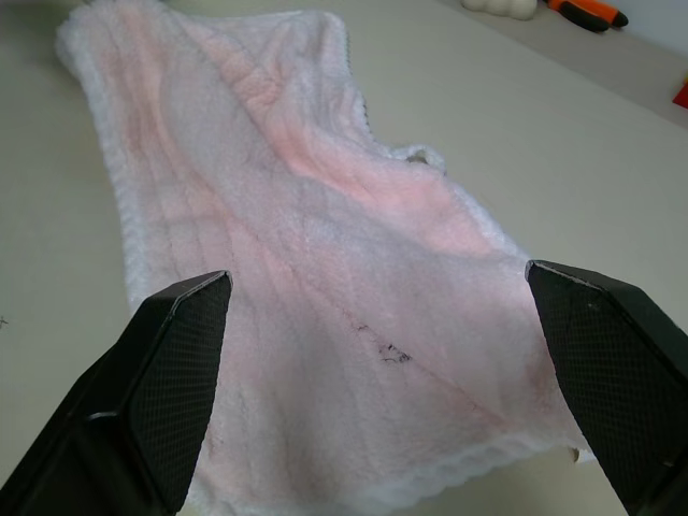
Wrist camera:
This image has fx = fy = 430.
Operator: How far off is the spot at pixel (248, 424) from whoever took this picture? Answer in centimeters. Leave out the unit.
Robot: 14.4
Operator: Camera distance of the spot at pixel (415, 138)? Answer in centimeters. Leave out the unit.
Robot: 27.8
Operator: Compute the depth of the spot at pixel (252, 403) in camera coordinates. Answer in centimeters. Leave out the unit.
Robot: 14.8
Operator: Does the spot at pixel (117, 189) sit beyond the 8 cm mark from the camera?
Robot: Yes.
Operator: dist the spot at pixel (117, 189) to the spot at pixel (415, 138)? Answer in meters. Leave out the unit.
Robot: 0.180
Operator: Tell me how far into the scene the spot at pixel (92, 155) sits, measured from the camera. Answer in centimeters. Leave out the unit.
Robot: 22.3
